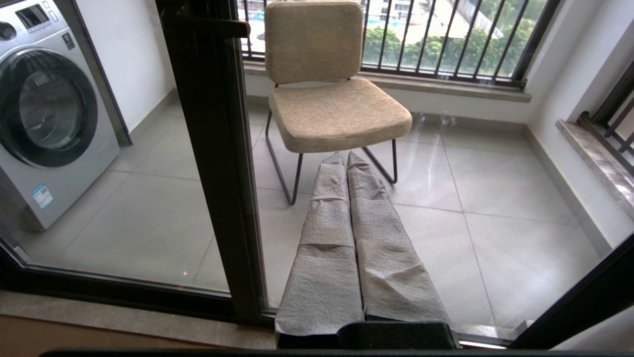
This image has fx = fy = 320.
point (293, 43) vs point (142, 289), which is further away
point (293, 43)

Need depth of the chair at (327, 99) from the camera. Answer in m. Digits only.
1.60

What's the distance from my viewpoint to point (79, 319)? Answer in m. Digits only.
1.13

